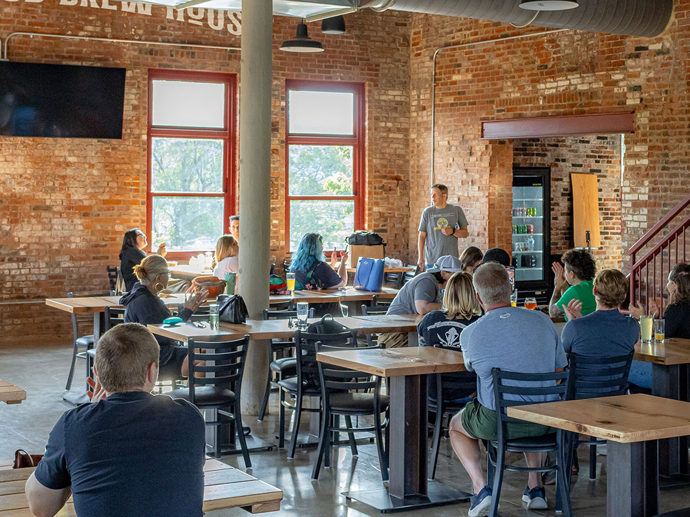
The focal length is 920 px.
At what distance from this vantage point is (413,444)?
523cm

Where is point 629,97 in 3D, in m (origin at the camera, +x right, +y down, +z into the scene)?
(3.18, -1.80, 10.28)

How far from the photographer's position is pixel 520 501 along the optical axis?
535cm

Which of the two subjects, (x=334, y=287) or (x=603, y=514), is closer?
(x=603, y=514)

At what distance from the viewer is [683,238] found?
9568 millimetres

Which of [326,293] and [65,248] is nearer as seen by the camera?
[326,293]

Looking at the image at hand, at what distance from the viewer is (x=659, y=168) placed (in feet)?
32.8

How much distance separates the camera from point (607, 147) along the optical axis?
14.2m

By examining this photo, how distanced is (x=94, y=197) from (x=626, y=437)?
29.9ft

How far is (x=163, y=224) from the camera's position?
1197cm

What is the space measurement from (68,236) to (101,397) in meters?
8.65

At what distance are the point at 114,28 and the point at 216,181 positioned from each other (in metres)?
2.31

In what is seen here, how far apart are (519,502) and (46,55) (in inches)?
326

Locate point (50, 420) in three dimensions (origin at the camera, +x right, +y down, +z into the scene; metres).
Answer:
(-2.29, 1.26, 7.20)

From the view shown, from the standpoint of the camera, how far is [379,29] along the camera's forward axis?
1294 centimetres

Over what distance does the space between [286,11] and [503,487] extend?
17.9 feet

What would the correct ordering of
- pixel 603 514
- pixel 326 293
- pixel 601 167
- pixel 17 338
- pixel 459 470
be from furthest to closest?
pixel 601 167
pixel 17 338
pixel 326 293
pixel 459 470
pixel 603 514

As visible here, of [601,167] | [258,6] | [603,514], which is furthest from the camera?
[601,167]

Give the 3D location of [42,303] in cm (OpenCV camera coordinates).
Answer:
(-368, 55, 1121)

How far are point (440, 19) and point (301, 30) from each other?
3383 millimetres

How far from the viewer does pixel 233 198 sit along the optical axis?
40.3 ft

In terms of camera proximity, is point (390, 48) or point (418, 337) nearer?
point (418, 337)

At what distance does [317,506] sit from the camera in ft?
17.1
